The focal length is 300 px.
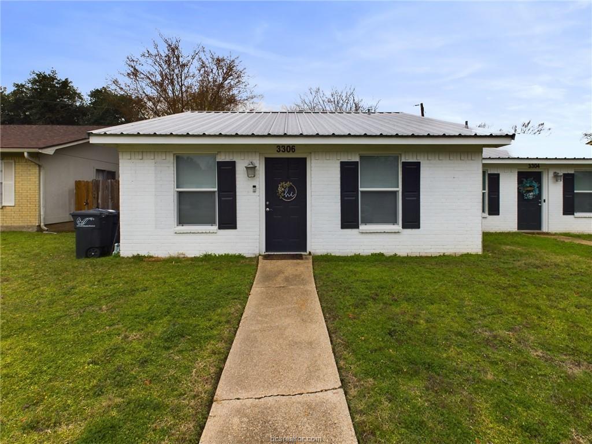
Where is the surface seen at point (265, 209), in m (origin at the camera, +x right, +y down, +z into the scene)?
(-0.66, -0.27, 6.54)

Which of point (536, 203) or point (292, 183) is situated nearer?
point (292, 183)

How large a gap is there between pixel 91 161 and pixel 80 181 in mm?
1377

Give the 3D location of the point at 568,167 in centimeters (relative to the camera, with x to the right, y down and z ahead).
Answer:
(892, -177, 980)

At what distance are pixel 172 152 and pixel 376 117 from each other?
5.85 m

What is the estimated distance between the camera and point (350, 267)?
5473mm

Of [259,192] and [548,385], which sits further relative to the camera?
[259,192]

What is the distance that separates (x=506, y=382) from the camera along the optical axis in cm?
226

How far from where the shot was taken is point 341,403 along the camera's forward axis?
6.70 ft

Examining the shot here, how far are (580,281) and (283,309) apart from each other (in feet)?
15.6

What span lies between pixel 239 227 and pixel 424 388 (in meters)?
4.89

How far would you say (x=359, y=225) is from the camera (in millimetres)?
6500

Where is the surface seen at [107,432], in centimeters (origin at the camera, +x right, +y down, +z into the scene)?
(-112, 125, 178)

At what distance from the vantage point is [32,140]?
10.8 meters

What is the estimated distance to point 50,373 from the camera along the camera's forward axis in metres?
2.36

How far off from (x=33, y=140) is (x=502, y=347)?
1452cm

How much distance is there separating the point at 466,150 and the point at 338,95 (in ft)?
61.6

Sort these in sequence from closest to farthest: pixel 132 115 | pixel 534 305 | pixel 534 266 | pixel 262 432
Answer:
pixel 262 432 → pixel 534 305 → pixel 534 266 → pixel 132 115

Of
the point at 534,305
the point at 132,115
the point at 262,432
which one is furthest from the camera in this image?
the point at 132,115

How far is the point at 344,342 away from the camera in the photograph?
2863mm

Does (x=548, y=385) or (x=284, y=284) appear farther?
(x=284, y=284)

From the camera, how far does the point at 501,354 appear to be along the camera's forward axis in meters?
2.65

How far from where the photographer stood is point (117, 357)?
2.59m
